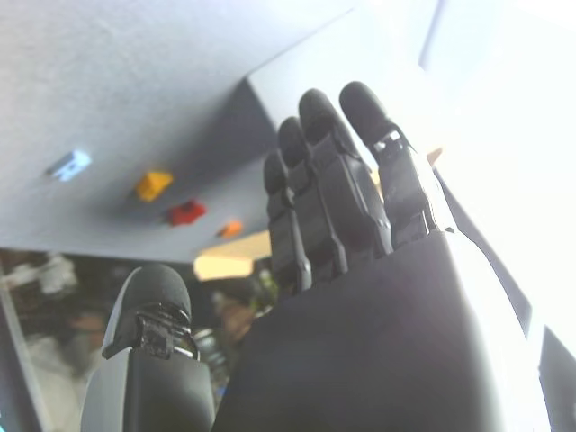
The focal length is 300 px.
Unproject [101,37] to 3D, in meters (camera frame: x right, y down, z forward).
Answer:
(-0.146, -0.136, 0.205)

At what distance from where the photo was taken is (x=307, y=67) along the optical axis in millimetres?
296

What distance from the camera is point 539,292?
53.9 centimetres

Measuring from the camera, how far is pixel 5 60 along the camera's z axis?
186 millimetres

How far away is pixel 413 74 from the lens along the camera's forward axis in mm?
281

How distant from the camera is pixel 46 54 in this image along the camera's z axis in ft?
0.643

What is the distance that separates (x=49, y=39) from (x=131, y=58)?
5.3cm

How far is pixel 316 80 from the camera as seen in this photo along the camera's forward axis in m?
0.292

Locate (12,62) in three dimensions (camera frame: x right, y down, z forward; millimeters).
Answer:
(-197, -111, 189)

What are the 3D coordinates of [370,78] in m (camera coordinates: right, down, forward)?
(0.060, -0.145, 0.285)

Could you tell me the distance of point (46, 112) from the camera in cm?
23.3

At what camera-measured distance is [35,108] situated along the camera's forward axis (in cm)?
22.4

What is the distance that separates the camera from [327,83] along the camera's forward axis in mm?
290

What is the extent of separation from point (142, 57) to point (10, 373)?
56.2 cm
